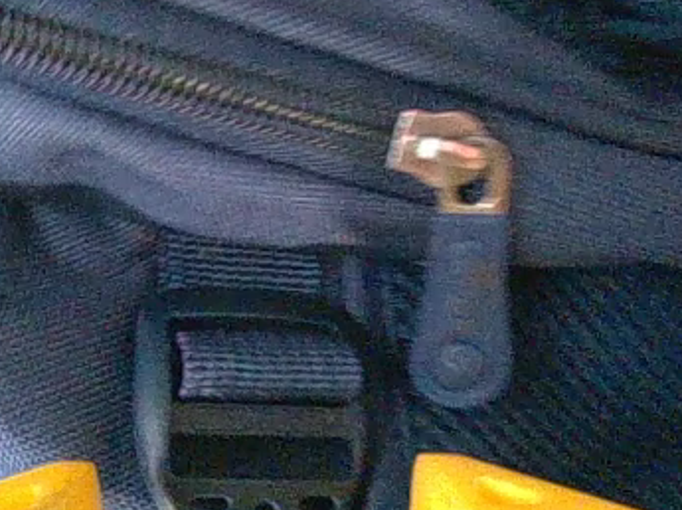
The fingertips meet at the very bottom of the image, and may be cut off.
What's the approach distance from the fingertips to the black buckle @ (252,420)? 1.5 centimeters.
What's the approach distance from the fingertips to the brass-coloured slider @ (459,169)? 3.0 centimeters.
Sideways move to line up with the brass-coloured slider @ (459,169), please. Right by 2.8 centimeters.
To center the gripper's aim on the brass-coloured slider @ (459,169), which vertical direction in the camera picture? Up.
